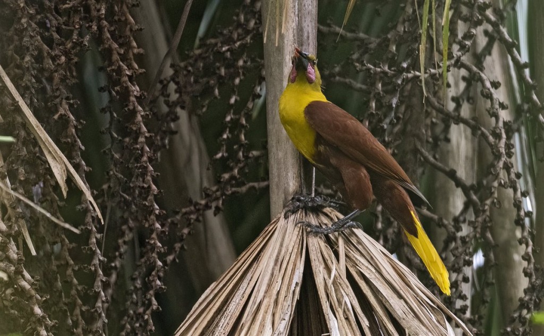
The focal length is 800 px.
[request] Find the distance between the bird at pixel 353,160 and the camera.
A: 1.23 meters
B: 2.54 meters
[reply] A
